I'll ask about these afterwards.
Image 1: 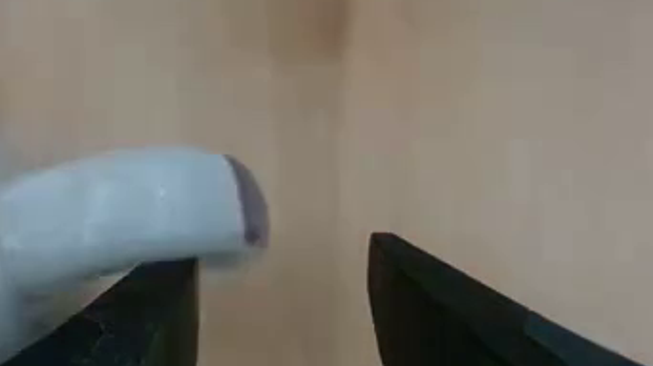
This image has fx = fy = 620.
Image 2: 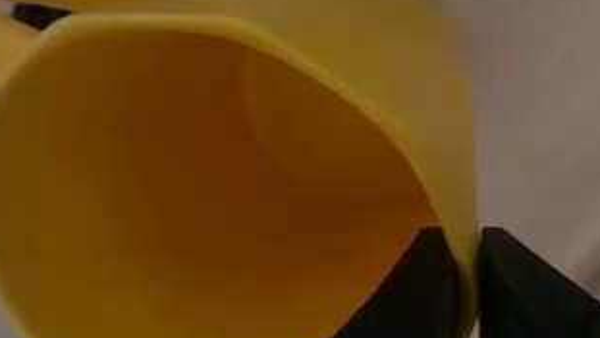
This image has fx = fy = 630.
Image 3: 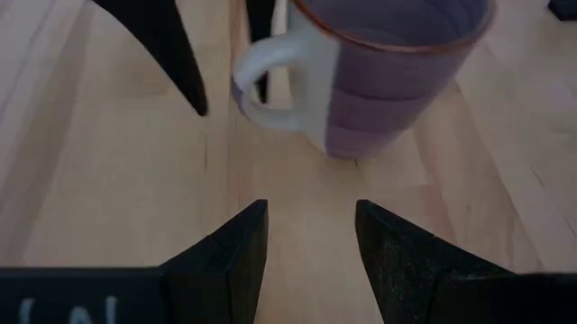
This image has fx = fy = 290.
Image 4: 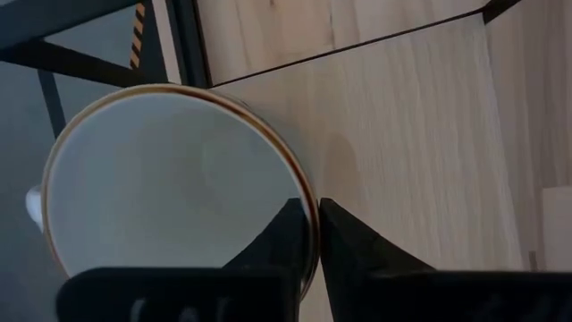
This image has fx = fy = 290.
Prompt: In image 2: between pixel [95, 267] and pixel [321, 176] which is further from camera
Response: Pixel [321, 176].

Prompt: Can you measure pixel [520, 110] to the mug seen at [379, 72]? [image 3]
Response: 7.5 inches.

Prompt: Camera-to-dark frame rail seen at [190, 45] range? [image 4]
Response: 8.9 inches.

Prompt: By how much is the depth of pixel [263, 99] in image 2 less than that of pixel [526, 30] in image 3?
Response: 3.9 inches.

